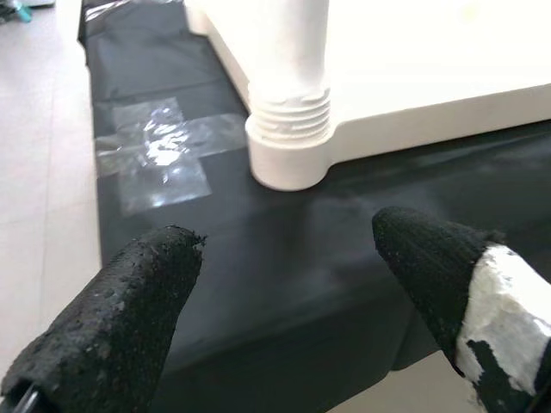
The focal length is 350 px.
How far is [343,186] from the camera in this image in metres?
0.219

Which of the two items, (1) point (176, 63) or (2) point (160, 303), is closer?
(2) point (160, 303)

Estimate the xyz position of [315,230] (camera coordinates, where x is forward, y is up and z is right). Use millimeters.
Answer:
(193, -13, 20)

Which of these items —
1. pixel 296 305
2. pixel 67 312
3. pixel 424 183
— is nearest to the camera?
pixel 67 312

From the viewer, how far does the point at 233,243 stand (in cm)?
18.8

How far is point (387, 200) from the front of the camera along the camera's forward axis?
210 mm

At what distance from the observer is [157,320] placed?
0.243 ft

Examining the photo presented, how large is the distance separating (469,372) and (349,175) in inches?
6.57

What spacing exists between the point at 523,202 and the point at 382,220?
0.515 feet

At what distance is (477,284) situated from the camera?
6.5 centimetres

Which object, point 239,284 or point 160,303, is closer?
point 160,303

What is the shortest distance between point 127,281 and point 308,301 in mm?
107

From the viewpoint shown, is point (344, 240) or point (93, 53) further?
point (93, 53)

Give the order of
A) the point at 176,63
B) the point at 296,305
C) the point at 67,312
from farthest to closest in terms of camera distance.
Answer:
the point at 176,63, the point at 296,305, the point at 67,312

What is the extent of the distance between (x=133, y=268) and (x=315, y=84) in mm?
150

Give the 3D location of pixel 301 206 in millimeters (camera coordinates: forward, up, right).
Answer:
(206, 0, 13)

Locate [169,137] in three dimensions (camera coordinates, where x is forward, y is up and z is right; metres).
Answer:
(0.266, 0.053, -0.084)

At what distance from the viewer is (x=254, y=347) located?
0.494ft

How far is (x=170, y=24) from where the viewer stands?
46.1cm

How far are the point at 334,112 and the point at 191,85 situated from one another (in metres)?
0.167

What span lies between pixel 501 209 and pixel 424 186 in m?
0.044

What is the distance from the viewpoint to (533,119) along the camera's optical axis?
256 millimetres

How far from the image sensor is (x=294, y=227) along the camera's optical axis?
0.638 feet
